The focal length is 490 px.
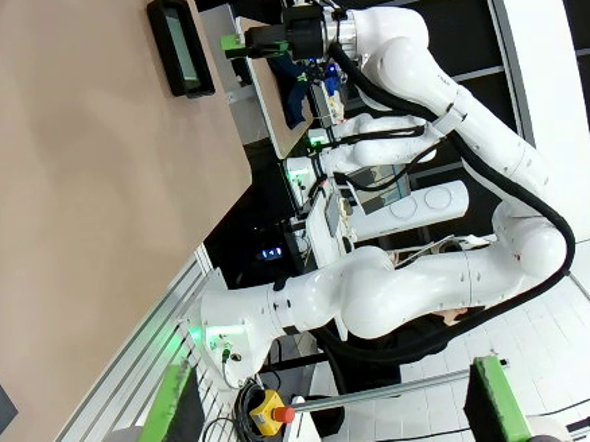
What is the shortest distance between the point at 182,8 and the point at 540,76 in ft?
14.254

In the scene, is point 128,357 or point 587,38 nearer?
point 128,357

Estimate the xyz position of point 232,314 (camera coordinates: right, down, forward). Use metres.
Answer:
(-0.123, 0.181, 0.934)

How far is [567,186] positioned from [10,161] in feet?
16.616

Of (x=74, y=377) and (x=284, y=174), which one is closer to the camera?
(x=74, y=377)

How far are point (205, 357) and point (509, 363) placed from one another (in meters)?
3.120

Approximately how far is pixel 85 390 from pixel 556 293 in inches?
169.63

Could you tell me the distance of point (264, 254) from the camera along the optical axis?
9.240 feet

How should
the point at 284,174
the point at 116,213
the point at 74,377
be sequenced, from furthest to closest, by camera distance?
1. the point at 284,174
2. the point at 116,213
3. the point at 74,377

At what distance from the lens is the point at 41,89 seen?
44.2cm

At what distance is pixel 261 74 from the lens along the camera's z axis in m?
1.894

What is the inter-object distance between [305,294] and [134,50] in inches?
21.25

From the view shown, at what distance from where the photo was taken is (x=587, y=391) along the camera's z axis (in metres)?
2.705

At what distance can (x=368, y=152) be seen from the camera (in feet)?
6.465

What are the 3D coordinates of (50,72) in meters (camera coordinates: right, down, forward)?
(-0.262, -0.158, 0.461)

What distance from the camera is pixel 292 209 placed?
198.8 centimetres

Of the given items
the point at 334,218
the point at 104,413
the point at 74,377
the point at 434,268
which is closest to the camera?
the point at 74,377

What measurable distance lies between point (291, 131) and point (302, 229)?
0.458 m

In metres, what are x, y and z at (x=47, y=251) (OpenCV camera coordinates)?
(-0.225, 0.026, 0.405)

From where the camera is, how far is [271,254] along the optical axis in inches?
111.96

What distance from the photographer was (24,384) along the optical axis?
331 millimetres

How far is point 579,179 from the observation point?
4396 millimetres

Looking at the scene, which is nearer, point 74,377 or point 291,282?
point 74,377
